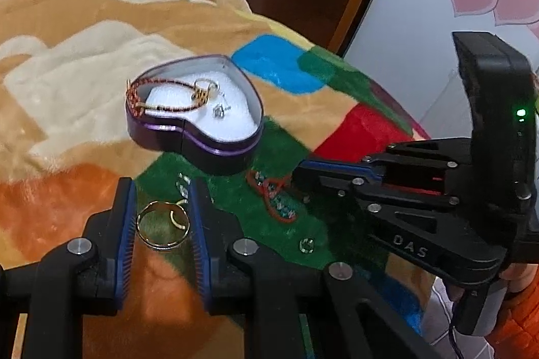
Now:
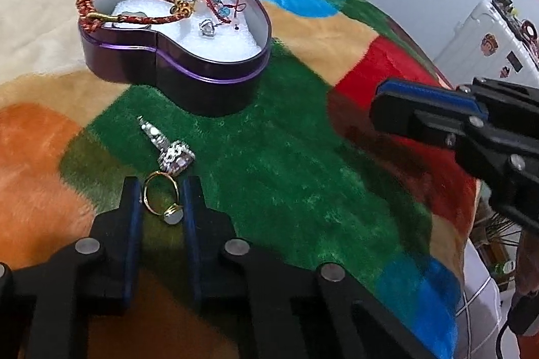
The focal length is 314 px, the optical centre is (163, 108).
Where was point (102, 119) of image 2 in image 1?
[144, 176]
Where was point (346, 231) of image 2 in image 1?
[314, 254]
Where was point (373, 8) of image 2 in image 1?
[359, 76]
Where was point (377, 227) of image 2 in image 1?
[340, 252]
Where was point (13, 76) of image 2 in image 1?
[76, 141]
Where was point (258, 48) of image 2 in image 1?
[255, 126]
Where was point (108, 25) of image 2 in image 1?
[149, 112]
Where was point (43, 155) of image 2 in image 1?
[103, 200]
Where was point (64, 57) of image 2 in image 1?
[113, 128]
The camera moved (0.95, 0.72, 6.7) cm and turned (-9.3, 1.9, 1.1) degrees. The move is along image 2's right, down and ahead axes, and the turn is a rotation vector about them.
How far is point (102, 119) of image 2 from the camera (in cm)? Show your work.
In image 1: (144, 176)
Lens distortion: small
With the camera's turn undone = (144, 176) rotated by (9.3, -1.9, -1.1) degrees = (135, 125)
Disparity in x = 135 − 102 = 33 px
Pixels from centre = 135 − 163 = -28 px
Depth = (focal length × move right − pixels from centre × move ahead) ÷ disparity = (314 × 0.95 − (-28) × 6.7) ÷ 33 = (298.3 − (-187.6)) ÷ 33 = 485.9 ÷ 33 = 14.7 cm
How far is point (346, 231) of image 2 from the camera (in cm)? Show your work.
In image 1: (314, 254)
Lens distortion: too large to triangulate
Estimated depth ≈ 11.6 cm
